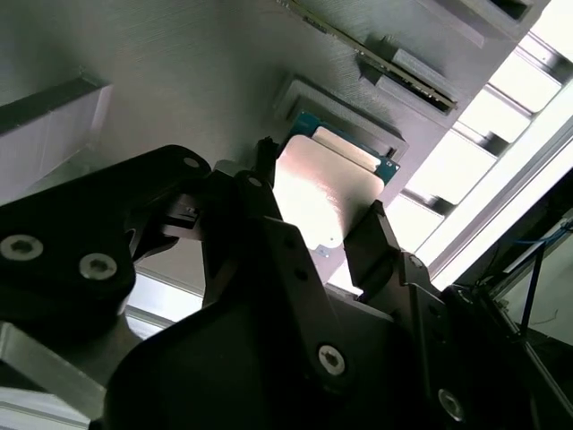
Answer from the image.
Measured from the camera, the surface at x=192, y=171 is 11cm away.
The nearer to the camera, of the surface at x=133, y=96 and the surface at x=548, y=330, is the surface at x=133, y=96.
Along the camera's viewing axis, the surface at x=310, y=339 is 6cm out.
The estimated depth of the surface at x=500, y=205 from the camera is 19cm.
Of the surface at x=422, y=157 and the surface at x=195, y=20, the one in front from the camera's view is the surface at x=195, y=20.
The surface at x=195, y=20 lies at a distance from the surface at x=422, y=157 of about 12cm.
